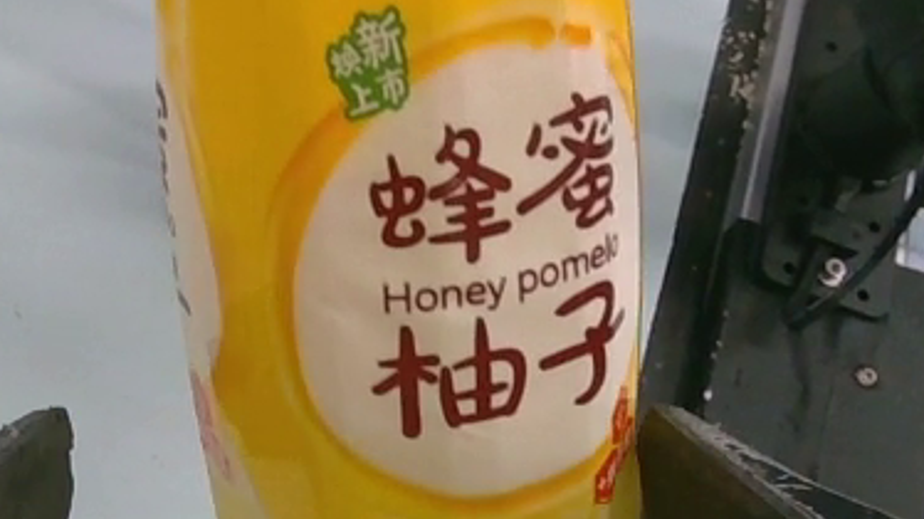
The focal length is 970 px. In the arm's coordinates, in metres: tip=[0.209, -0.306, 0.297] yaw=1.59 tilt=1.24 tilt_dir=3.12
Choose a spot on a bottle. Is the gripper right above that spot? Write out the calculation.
Bottle: at (399, 114)
Going straight down, the gripper lands at: (354, 428)
Offset right in the image ~ -0.001 m
Offset up in the image ~ 0.019 m
Image right, in the arm's axes = (cos(yaw), sin(yaw)) = (cos(1.59), sin(1.59)) = (-0.019, 1.000)
Image up, in the arm's axes = (-sin(yaw), cos(yaw)) = (-1.000, -0.019)
Move = offset right * image right + offset up * image up = -0.001 * (-0.019, 1.000) + 0.019 * (-1.000, -0.019) = (-0.019, -0.001) m
Goal = tip + move = (0.209, -0.306) + (-0.019, -0.001) = (0.190, -0.307) m
Distance to move = sqrt((-0.019)**2 + (-0.001)**2) = 0.019 m
Lined up (within 0.02 m)? 0.019 < 0.02, so yes
